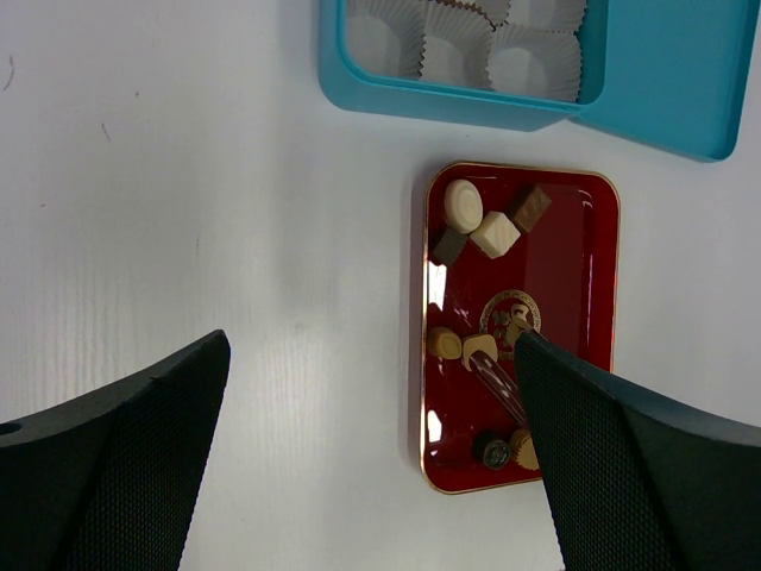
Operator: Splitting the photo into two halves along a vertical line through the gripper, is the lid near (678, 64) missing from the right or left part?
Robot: left
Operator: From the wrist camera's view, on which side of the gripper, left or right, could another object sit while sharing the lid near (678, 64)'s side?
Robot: right
